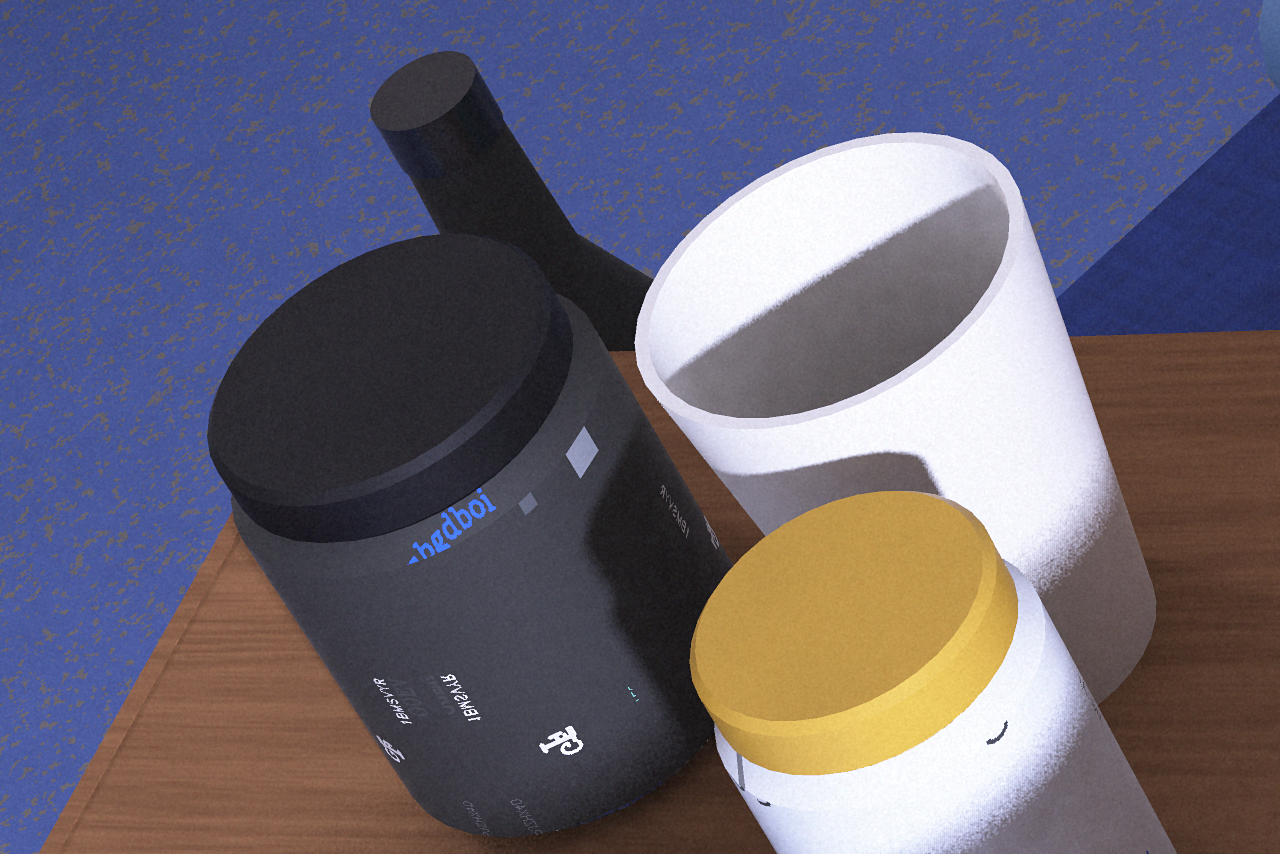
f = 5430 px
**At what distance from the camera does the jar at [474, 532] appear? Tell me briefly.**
Looks like 111.1 cm.

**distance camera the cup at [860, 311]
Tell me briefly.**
Maybe 113.7 cm.

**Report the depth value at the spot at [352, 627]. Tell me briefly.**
Looks like 113.1 cm.

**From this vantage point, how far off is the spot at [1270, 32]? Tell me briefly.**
It's 158.8 cm away.

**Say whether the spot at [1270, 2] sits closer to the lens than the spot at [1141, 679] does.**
no

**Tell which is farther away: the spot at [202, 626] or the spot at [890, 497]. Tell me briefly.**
The spot at [202, 626] lies farther out.

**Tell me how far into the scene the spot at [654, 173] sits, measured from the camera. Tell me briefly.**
About 322.9 cm.

